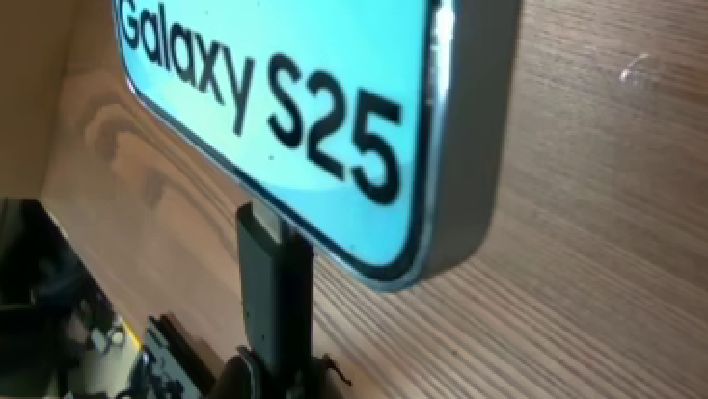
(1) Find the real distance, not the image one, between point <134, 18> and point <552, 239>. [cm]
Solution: 29.7 cm
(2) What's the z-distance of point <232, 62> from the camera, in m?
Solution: 0.064 m
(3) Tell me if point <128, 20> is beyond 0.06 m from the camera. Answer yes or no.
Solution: yes
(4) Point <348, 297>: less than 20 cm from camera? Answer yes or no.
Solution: no
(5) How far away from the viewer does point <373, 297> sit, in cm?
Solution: 43.2 cm
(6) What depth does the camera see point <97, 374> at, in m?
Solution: 2.286 m
